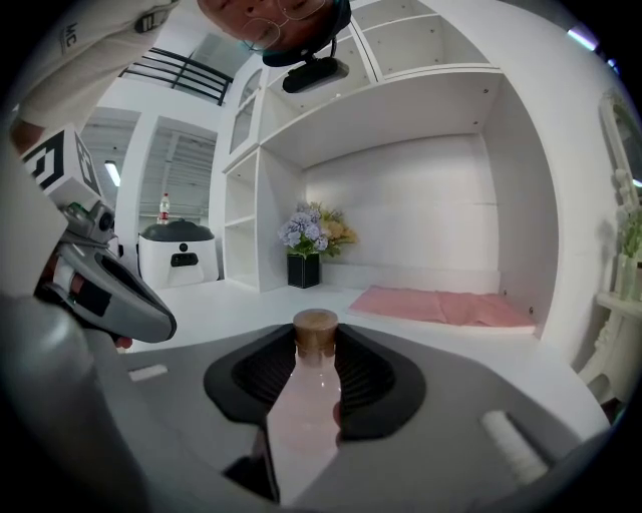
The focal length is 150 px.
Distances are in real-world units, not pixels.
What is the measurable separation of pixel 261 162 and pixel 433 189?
57.0cm

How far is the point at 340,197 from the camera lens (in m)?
0.560

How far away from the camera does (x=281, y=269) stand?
0.543 meters

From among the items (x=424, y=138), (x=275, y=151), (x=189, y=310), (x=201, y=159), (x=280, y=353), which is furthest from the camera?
(x=201, y=159)

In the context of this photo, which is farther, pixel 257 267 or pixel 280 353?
pixel 257 267

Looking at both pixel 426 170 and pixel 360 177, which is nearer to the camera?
pixel 426 170

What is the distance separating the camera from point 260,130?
0.431 m

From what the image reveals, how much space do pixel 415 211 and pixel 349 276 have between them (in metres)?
0.308

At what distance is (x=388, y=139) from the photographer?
414 mm

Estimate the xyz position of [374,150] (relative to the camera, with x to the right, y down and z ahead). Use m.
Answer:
(0.199, -0.371, 0.472)

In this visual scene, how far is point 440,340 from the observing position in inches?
7.34

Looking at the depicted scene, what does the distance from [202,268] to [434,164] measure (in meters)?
1.294

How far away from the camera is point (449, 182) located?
0.354m

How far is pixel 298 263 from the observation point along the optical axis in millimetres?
524

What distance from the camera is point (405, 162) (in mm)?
421

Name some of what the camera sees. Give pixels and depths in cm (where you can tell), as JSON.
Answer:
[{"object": "brown cork stopper", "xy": [314, 332], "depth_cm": 9.2}, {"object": "pink cloth", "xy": [441, 303], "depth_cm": 29.6}, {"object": "pale pink bottle", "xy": [306, 411]}, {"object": "white appliance", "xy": [181, 251], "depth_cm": 72.4}]

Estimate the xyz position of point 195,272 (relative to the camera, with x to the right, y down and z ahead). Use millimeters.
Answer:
(-789, 122, 799)

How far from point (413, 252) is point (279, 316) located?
427 millimetres
